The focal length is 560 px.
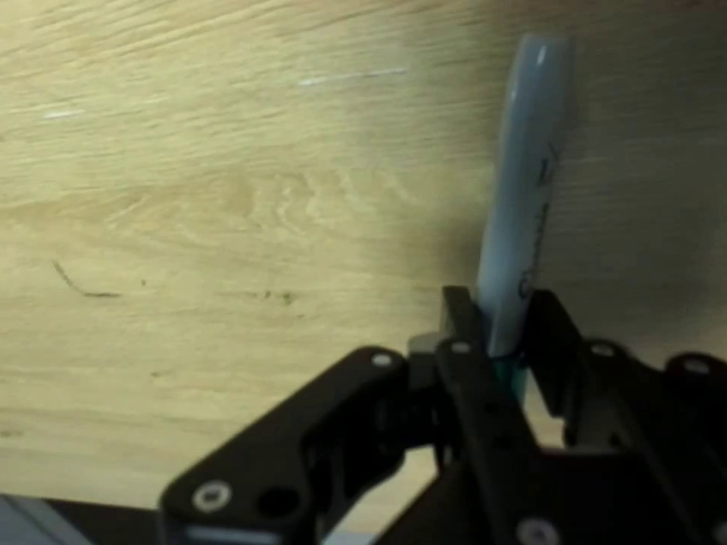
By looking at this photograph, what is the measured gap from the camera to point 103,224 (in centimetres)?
28.3

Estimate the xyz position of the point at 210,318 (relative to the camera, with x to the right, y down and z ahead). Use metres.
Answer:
(-0.085, 0.025, 0.312)

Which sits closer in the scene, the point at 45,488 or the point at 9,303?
the point at 9,303

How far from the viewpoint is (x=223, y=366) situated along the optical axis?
340mm

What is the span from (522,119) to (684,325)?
0.542 feet

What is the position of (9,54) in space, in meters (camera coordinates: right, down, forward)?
(-0.142, -0.088, 0.231)

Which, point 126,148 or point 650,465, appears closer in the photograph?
point 650,465

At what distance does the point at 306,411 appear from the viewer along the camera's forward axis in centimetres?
10.3

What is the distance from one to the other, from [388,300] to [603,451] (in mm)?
180

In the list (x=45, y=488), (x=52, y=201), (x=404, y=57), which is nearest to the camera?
(x=404, y=57)

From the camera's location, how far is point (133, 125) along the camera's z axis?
0.785ft

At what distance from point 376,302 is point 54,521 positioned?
0.599 metres

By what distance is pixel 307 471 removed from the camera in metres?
0.093

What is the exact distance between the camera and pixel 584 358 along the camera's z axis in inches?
4.79

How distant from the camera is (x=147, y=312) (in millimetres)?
322

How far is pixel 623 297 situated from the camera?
238mm

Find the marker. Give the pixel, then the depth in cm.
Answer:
(523, 173), 13.1 cm

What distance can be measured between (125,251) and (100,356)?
0.105 metres
